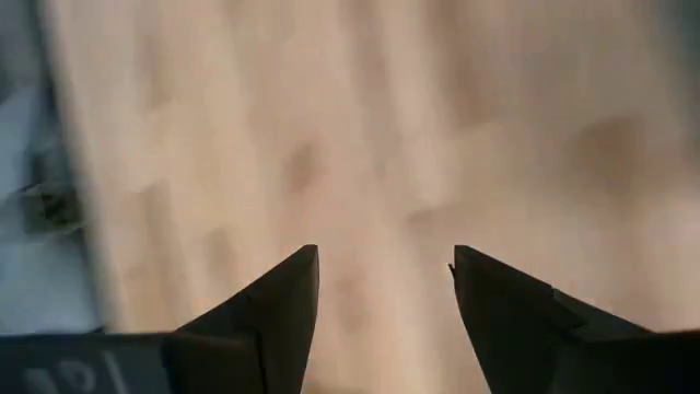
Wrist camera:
Would the point at column 253, row 314 be more than 1.1 in from the camera in this shot? Return a boolean. true
Would the point at column 81, row 331 be more than 6 in from the camera in this shot? Return a boolean. true
Would the point at column 629, row 206 be more than 4 in from the camera in this shot? Return a boolean. true
Would the point at column 436, row 348 be more than 6 in from the camera in this shot? Return a boolean. true
Would the point at column 67, row 219 be more than 6.5 in from the camera in this shot? Return a boolean. true
Would the point at column 45, row 68 be more than 30 in from the camera in this shot? Return a boolean. false
Where along the depth axis is the point at column 121, row 301, counting from the camera (inches)? It's roughly 14.0 in from the lens.
How far is the point at column 67, row 219 from the point at column 253, row 314 (inches)? I get 16.2 in.
